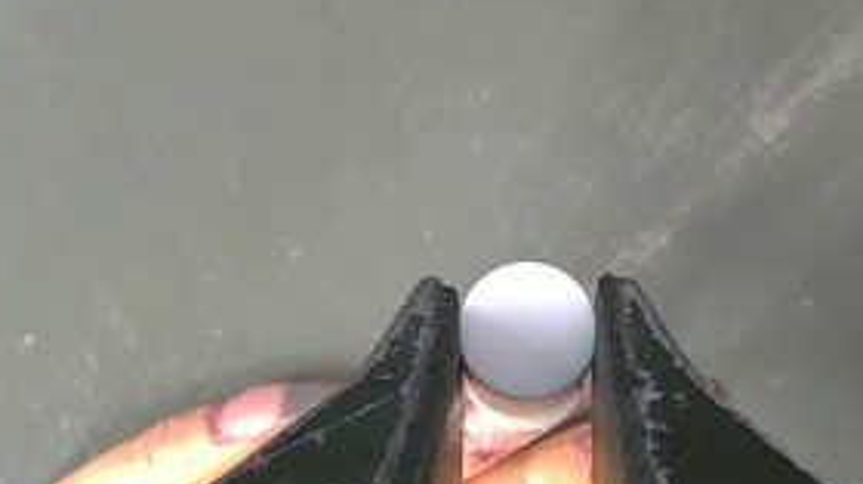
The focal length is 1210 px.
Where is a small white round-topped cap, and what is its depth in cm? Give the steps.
Position in the image: (528, 315)
Opposite edges: (527, 263), (527, 399)
Size in pixels = 399 - 263 = 136 px
True size ≈ 1.5 cm
Distance from the camera = focal length · true size / size in pixels = 1210 · 1.5 / 136 = 13.3 cm
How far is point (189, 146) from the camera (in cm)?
23.4
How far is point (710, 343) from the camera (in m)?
0.195
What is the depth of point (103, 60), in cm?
24.1
